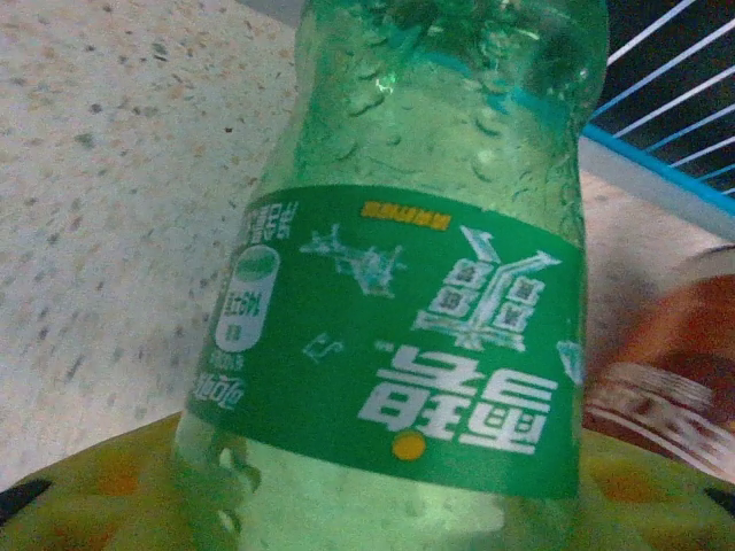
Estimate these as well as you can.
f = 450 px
Operator: Which of the two, the green-labelled plastic bottle located at column 436, row 320 or the spot at pixel column 245, row 191, is further from the camera? Tell me briefly.
Robot: Probably the spot at pixel column 245, row 191.
Operator: Guess how far the spot at pixel column 8, row 413 is from the lens. Tell me briefly.
Robot: 10.9 centimetres or so.
Operator: What depth does the camera see the spot at pixel column 171, row 140 at? Tell me briefly.
Robot: 13.2 centimetres from the camera.
